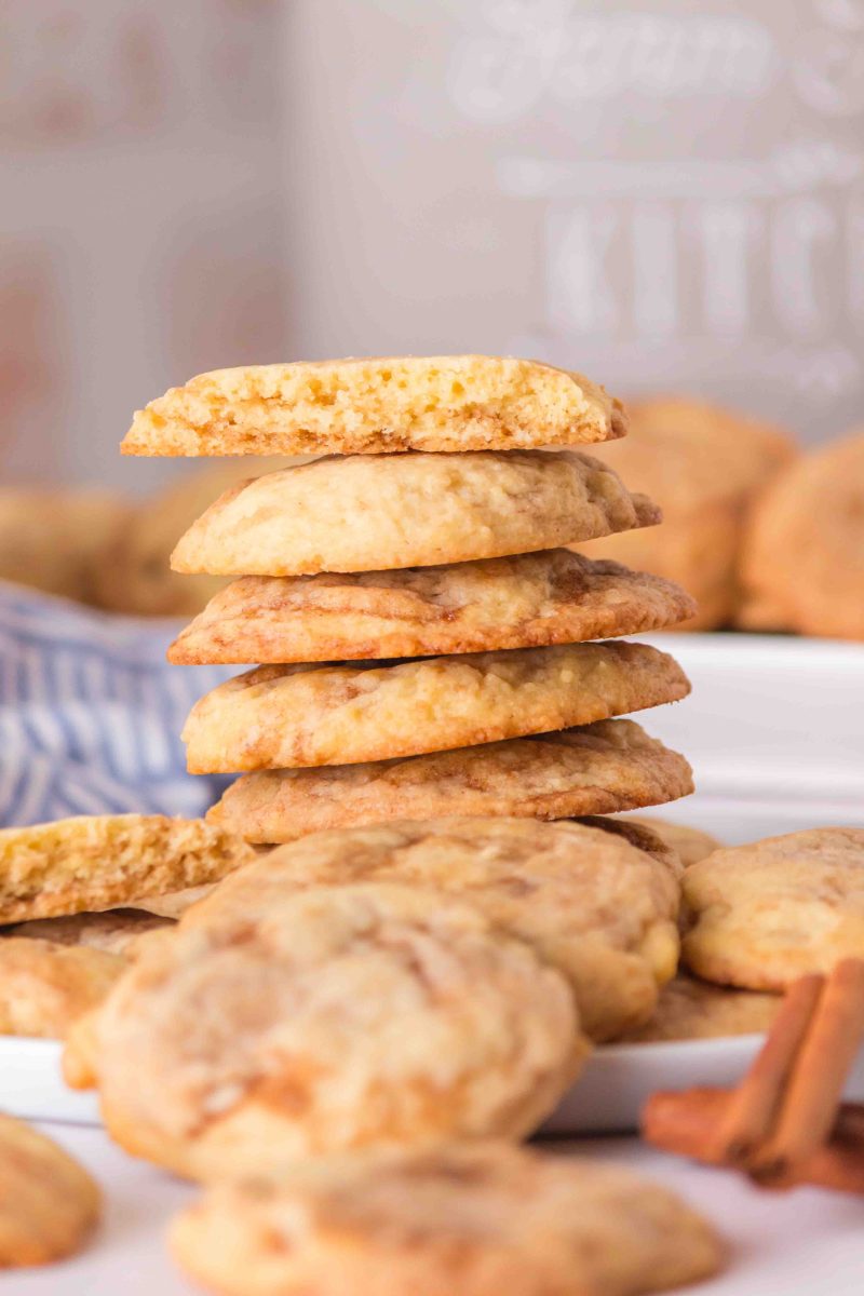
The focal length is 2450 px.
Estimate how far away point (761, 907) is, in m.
0.285
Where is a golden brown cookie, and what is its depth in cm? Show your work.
Position in the image: (429, 611)
Opposite edges: (173, 643), (682, 592)
Size in pixels = sqrt((682 - 173)^2 + (643 - 592)^2) = 512 px
True size: about 6.8 cm
Distance from the camera = focal length * true size / size in pixels = 2450 * 6.8 / 512 = 32.5 cm
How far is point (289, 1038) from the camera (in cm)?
24.1
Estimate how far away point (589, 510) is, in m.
0.336
